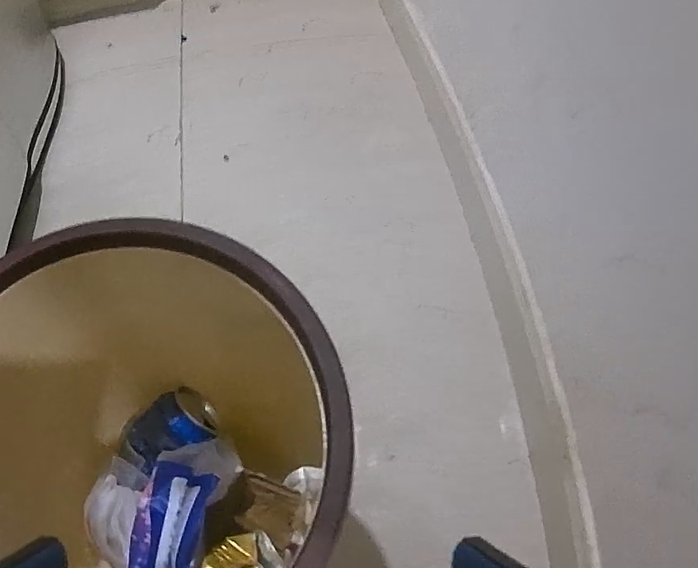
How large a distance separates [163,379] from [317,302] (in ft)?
0.680

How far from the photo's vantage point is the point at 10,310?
12.05 inches

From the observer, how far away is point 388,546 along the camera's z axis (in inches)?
18.48

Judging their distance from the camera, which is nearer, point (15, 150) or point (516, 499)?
point (516, 499)

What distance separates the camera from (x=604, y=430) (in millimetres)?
405

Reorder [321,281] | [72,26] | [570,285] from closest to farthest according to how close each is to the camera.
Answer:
[570,285] < [321,281] < [72,26]

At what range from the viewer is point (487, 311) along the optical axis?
0.596 m

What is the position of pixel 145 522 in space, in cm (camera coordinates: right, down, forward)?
(-12.6, 14.7, 33.5)

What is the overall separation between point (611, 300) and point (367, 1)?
70.6 cm

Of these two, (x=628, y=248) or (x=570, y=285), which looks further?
(x=570, y=285)

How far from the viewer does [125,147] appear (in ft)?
2.331

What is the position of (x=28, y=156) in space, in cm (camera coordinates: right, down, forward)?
(-38.4, -17.3, 65.1)

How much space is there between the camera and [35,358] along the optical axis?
0.340 meters

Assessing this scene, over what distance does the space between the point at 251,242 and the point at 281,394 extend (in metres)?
0.317

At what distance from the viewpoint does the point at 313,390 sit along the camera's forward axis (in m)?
0.280

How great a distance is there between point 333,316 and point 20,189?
39.7 cm

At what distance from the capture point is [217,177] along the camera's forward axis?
26.80 inches

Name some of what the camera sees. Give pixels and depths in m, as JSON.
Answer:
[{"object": "crinkled gold foil wrapper", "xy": [241, 565], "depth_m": 0.343}]
